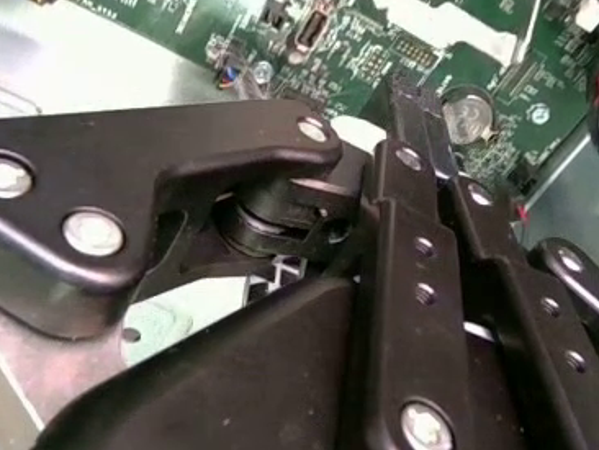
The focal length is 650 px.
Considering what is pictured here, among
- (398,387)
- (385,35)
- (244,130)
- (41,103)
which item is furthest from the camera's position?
(41,103)

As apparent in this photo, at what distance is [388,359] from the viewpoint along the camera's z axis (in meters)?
0.07

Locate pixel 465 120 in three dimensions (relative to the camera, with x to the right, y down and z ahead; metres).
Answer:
(0.059, -0.037, 0.225)

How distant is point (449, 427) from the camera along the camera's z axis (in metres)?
0.07

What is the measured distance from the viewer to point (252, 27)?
0.21 metres

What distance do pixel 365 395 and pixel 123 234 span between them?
3.3cm

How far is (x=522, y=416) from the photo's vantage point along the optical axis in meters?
0.08

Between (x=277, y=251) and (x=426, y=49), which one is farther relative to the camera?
(x=426, y=49)

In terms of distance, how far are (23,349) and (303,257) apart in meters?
0.05

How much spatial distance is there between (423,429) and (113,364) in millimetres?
35

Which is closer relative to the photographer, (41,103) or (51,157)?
(51,157)

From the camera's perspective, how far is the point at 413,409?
68mm

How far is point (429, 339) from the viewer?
0.08 m

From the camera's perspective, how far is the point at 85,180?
8.0 cm

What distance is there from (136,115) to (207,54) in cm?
13.2

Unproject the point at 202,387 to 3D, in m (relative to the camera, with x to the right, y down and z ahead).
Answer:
(-0.010, 0.016, 0.067)

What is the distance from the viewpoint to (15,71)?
243 millimetres

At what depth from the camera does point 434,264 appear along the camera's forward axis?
0.09 m

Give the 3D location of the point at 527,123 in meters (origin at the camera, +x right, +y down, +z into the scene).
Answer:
(0.084, -0.037, 0.231)

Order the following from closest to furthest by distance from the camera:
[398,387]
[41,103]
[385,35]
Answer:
[398,387] → [385,35] → [41,103]

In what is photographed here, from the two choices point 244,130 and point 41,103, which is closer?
point 244,130

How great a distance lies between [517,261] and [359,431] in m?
0.06

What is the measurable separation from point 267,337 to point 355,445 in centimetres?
1.7
